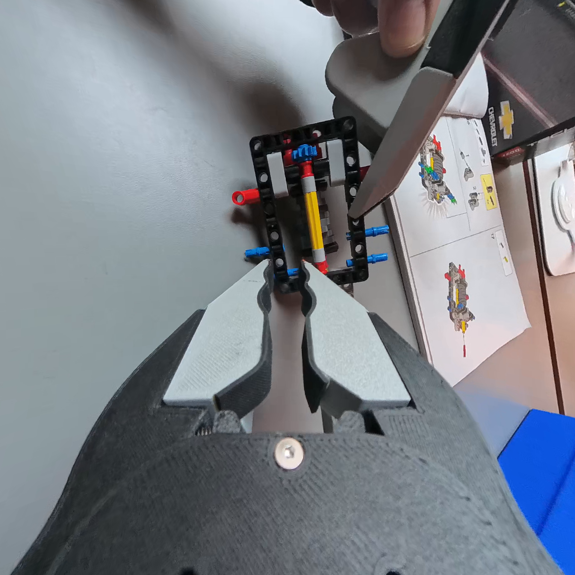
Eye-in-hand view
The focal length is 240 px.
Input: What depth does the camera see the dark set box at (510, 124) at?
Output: ~27.2 cm.
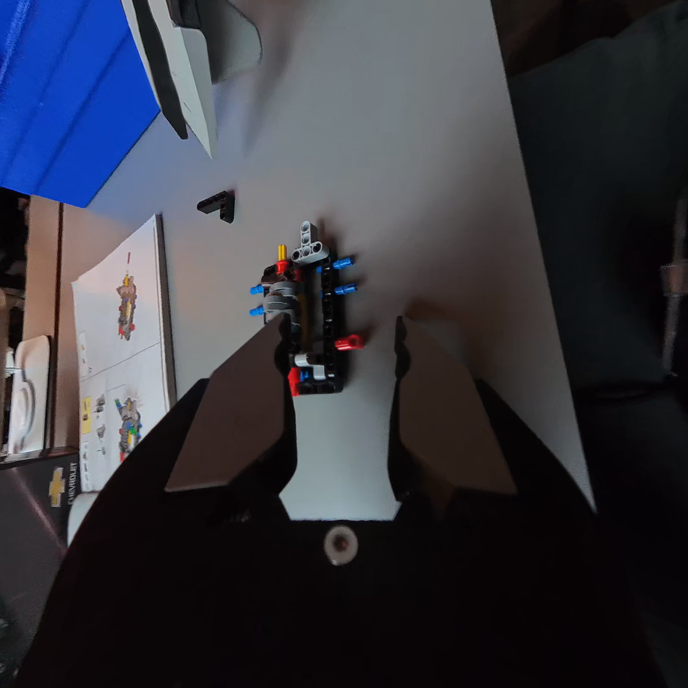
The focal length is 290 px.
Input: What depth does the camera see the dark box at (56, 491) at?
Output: ~32.0 cm.
